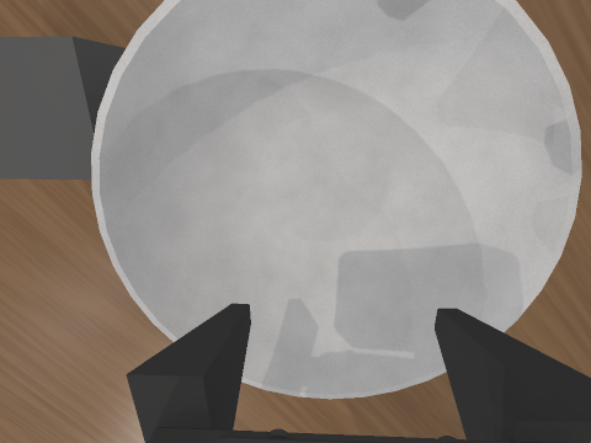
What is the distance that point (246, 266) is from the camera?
189 mm

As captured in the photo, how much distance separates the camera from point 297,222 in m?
0.193

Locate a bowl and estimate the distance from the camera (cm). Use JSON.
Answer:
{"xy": [336, 177], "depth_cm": 18.2}

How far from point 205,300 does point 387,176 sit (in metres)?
0.116

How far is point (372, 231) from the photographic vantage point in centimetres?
19.1

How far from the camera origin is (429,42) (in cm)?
12.8

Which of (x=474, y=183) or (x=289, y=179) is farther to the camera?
(x=289, y=179)

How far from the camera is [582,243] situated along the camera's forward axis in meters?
0.191

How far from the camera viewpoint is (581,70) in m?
0.159

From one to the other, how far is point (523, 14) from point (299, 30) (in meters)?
0.077

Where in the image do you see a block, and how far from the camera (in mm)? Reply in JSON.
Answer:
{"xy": [30, 101], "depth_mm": 130}

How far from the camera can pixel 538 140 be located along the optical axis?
0.121 meters

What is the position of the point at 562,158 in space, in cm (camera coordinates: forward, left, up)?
(11.4, -9.2, 2.2)

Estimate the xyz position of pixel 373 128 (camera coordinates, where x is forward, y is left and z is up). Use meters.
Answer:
(0.171, -0.040, 0.048)

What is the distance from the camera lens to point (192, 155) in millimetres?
162

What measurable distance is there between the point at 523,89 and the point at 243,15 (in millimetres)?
103

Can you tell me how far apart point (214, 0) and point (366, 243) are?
0.449 ft
